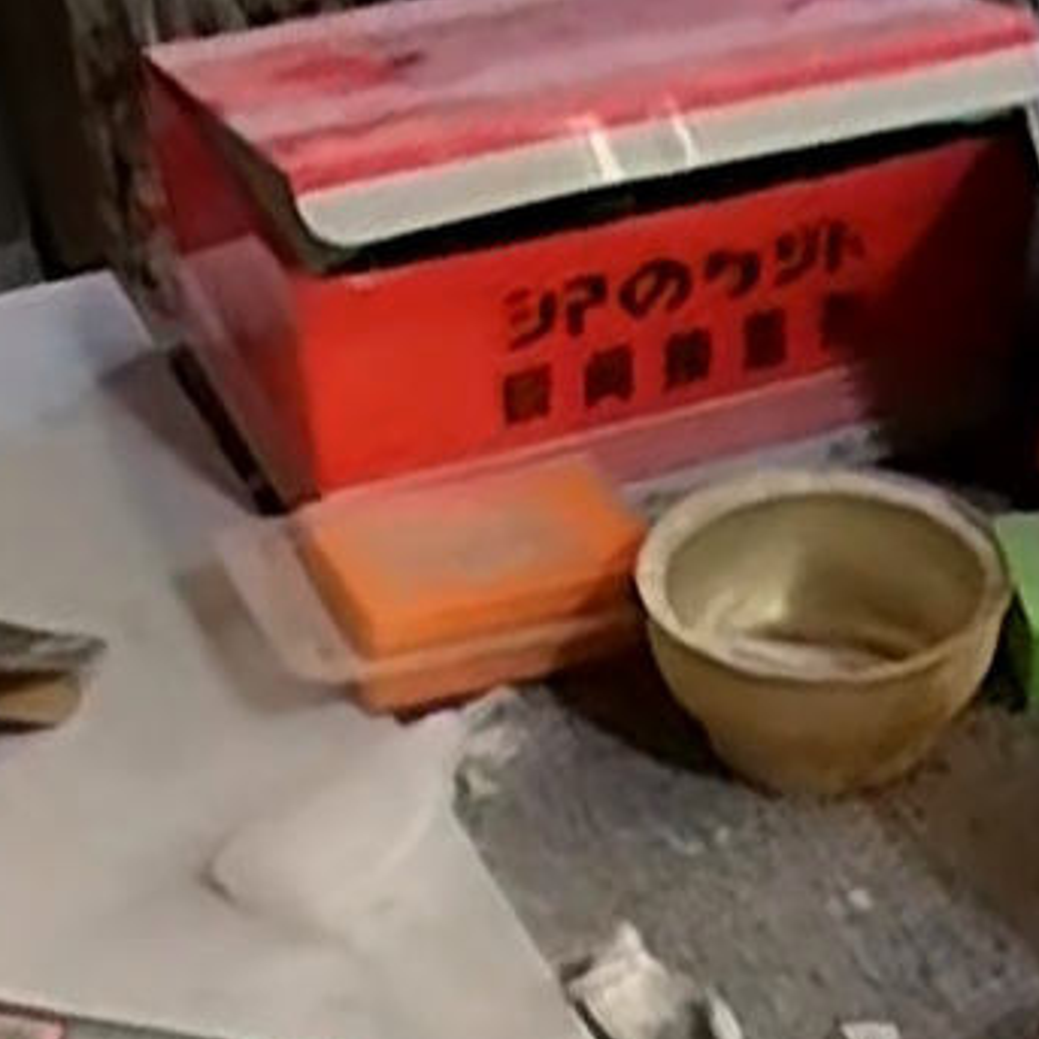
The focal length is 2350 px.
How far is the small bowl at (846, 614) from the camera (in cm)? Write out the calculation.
Endpoints: (637, 600), (1011, 600)
Actual size ≈ 10.5 cm
Apparent size = 1011 - 637 = 374 px
Distance = focal length * actual size / apparent size = 2350 * 10.5 / 374 = 66.0 cm
